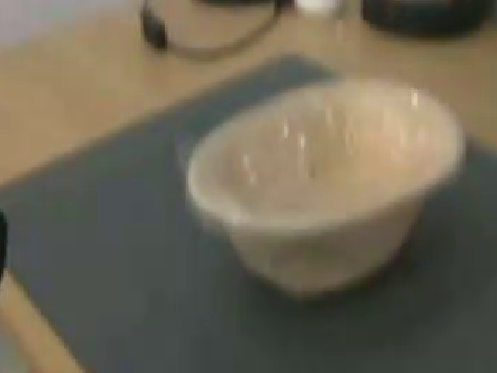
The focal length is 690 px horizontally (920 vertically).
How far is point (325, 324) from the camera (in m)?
0.464
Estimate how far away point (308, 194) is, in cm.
53.6
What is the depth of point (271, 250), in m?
0.446
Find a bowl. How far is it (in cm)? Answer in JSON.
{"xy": [325, 180], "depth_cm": 54.4}
